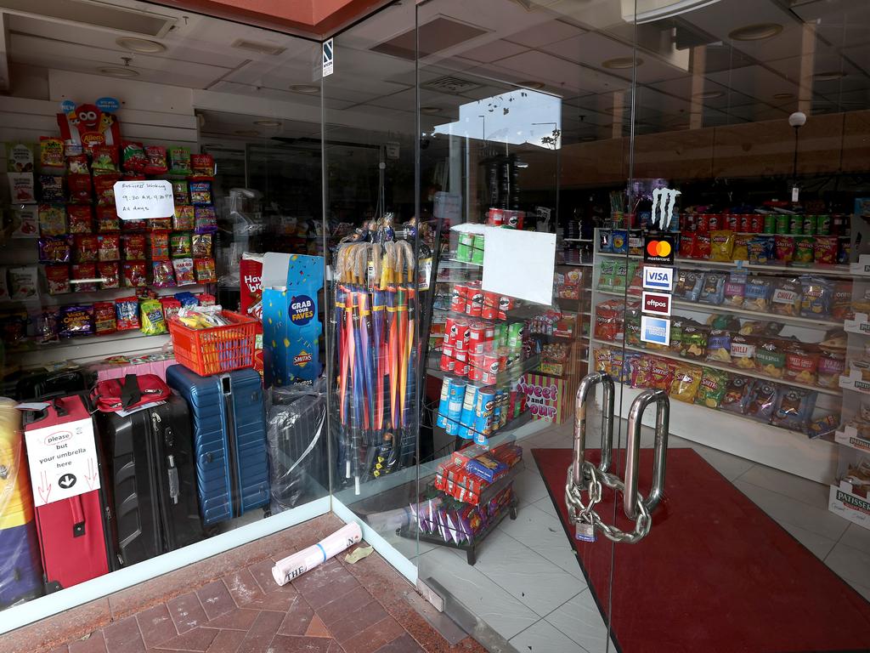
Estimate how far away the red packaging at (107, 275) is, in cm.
347.9
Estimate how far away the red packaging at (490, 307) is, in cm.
235.2
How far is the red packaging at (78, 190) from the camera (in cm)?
330.3
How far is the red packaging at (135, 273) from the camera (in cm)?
356.2
